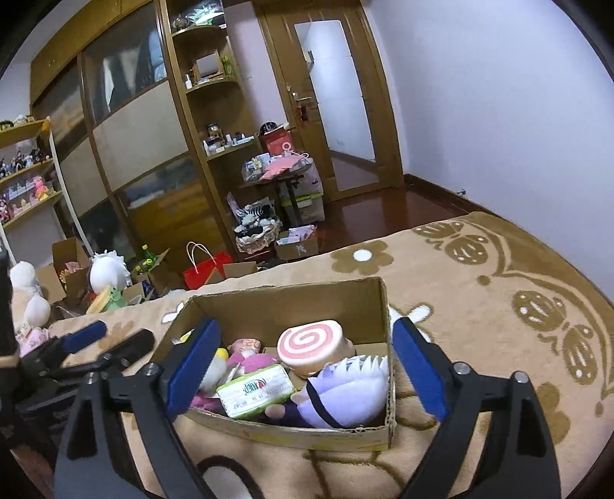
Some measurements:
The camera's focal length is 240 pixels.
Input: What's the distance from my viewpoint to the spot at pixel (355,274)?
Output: ~41.1 centimetres
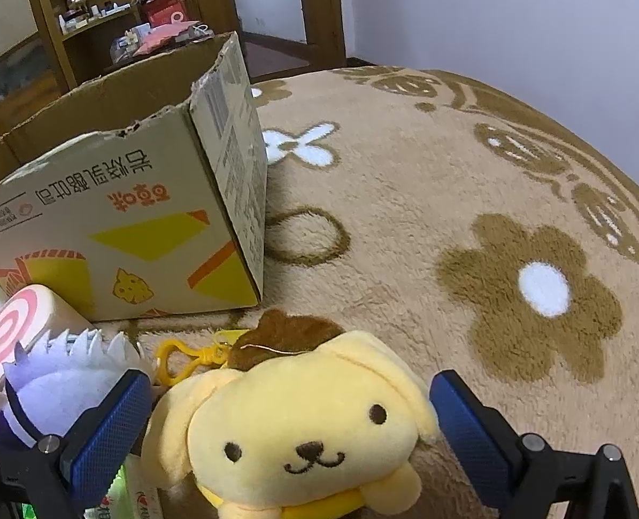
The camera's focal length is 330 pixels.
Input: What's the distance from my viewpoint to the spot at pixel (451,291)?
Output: ~16.6 centimetres
